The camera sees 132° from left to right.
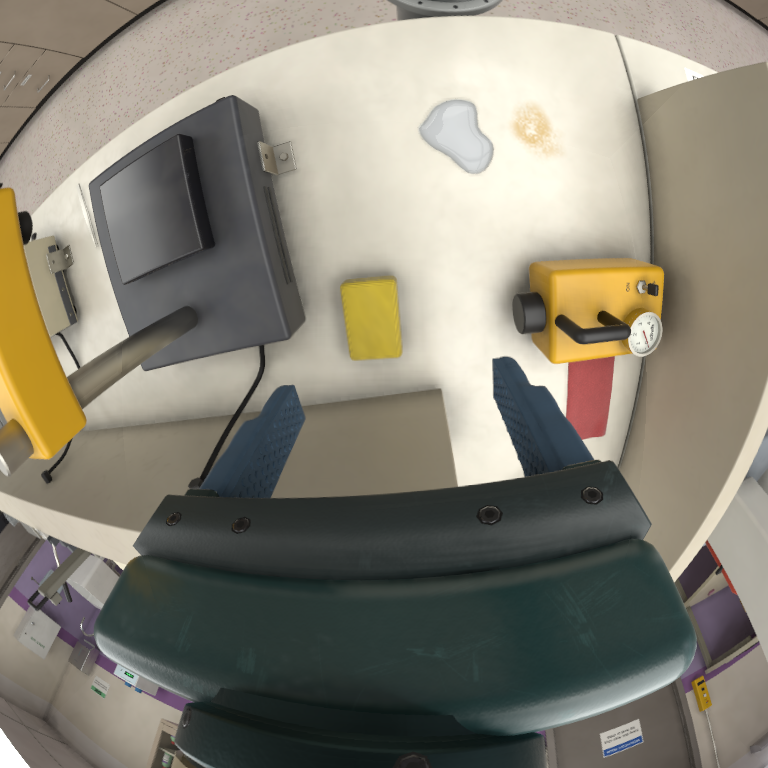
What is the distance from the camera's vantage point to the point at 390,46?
226 mm

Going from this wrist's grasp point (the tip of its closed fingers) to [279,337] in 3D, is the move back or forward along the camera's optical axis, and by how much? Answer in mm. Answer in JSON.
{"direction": "forward", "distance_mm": 163}

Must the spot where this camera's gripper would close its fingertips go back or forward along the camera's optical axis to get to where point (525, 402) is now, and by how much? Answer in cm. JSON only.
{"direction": "back", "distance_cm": 4.6}

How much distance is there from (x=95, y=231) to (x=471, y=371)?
0.581m

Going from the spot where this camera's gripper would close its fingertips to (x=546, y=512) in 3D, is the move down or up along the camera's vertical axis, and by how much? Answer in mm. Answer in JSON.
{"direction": "down", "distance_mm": 20}

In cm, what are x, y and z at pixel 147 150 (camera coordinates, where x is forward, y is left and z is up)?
(22.2, 24.3, 24.0)

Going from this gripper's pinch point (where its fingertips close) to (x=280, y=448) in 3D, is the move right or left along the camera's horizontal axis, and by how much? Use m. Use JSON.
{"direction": "left", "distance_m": 0.046}

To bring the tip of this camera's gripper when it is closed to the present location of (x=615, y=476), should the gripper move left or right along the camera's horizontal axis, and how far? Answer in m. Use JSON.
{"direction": "right", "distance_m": 0.042}

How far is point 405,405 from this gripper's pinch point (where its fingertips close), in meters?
0.242

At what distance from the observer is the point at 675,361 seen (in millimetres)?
302

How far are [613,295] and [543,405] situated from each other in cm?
26.6

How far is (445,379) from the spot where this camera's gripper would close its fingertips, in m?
0.267

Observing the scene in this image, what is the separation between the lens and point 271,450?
12.2 centimetres

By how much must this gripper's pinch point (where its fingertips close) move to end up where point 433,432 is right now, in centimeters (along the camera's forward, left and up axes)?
(18.3, -4.6, -4.7)

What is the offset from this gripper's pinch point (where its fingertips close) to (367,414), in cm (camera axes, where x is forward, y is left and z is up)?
(23.7, 2.4, -3.3)

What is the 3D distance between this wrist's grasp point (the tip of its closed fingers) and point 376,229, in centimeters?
24.5

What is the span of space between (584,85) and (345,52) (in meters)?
0.270

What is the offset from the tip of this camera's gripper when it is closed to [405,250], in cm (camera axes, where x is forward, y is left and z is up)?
(18.7, -1.9, 14.6)

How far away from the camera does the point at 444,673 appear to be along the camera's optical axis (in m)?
0.031

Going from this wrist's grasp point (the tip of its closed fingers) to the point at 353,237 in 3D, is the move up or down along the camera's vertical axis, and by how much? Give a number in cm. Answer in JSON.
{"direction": "up", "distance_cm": 16.1}
